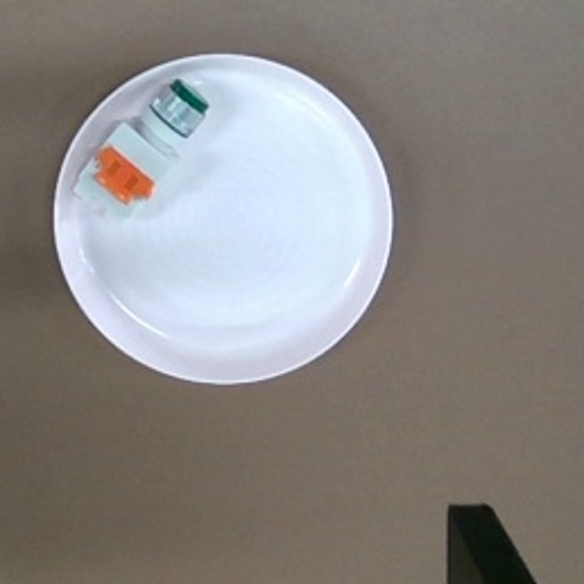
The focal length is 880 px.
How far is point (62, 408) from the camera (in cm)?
51.8
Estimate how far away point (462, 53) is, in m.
0.47
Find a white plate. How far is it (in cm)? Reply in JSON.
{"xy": [245, 270], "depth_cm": 49.8}
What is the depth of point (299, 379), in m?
0.51
